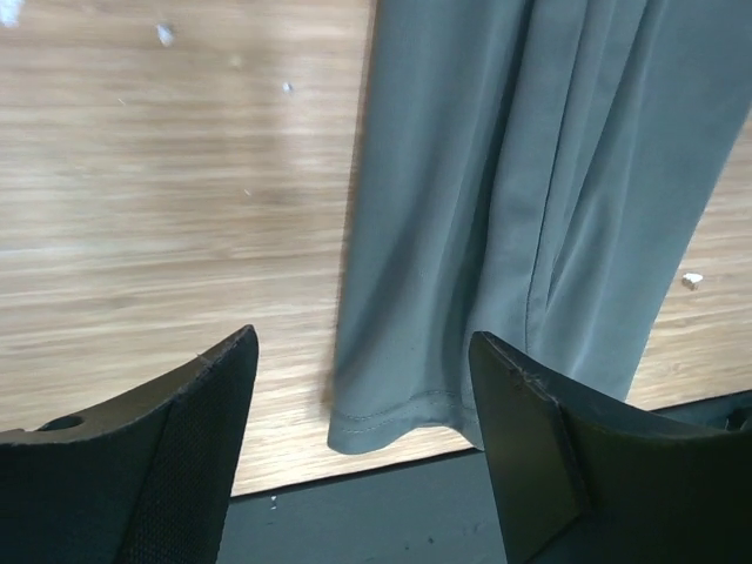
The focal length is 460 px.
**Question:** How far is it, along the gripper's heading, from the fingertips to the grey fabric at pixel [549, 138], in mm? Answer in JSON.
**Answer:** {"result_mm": 100}

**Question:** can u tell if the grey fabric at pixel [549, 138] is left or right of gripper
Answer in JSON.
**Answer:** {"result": "right"}

